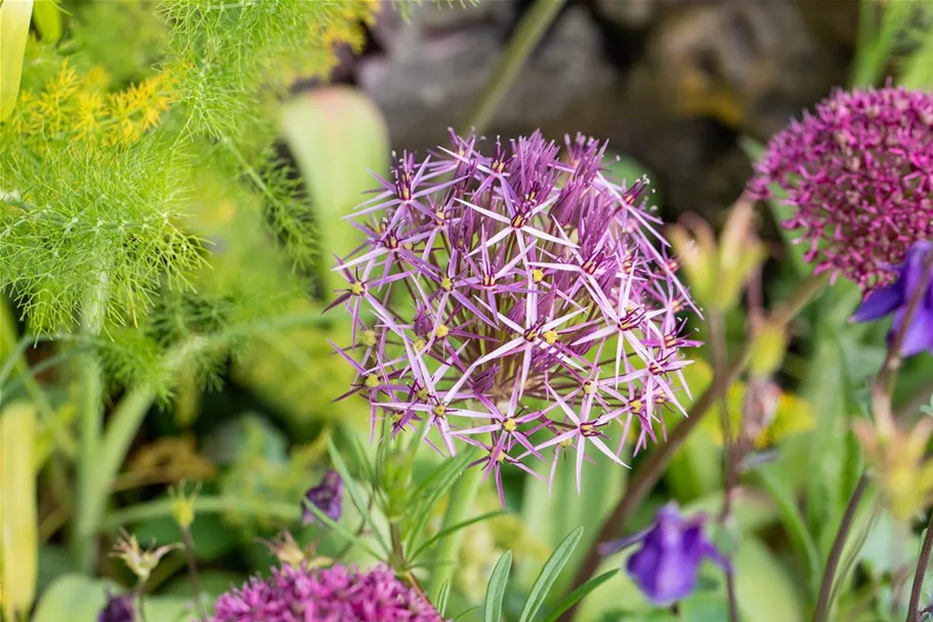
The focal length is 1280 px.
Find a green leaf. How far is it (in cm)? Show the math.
Position in the image: (335, 160)
Opposite edges: (333, 86), (337, 285)
Span in the image = sqrt((337 - 333)**2 + (285 - 86)**2) = 199 px
Actual span ~ 9.7 cm
Distance from the camera = focal length * actual span / span in the image = 1280 * 9.7 / 199 = 62.4 cm
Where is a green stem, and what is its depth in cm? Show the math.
Position in the image: (90, 428)
Opposite edges: (82, 570), (100, 271)
Span in the image = sqrt((100 - 82)**2 + (570 - 271)**2) = 300 px
Actual span ~ 12.1 cm
Distance from the camera = focal length * actual span / span in the image = 1280 * 12.1 / 300 = 51.6 cm
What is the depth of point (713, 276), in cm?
33.6
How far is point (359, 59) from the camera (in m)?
0.667
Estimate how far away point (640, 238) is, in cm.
36.8
